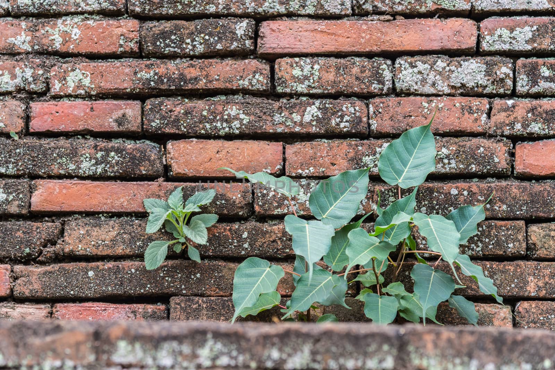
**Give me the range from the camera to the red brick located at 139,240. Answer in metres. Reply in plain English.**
From the lens, the red brick located at 139,240 is about 0.617 m away.

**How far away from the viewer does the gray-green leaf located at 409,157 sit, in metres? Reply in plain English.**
The camera is separated from the gray-green leaf located at 409,157 by 0.557 m.

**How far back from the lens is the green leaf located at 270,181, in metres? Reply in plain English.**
The distance between the lens and the green leaf located at 270,181 is 0.554 m.

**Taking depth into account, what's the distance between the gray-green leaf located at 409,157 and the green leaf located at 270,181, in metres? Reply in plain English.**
The 3D distance between the gray-green leaf located at 409,157 and the green leaf located at 270,181 comes to 0.160 m.

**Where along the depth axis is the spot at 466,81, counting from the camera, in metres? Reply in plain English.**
From the lens, the spot at 466,81 is about 0.628 m away.

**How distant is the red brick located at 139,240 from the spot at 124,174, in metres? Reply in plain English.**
The direct distance between the spot at 124,174 and the red brick located at 139,240 works out to 0.086 m.

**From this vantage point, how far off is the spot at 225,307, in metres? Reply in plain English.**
Measured from the camera, the spot at 225,307 is 0.609 m away.

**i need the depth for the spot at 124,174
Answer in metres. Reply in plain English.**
The spot at 124,174 sits 0.625 m from the camera.

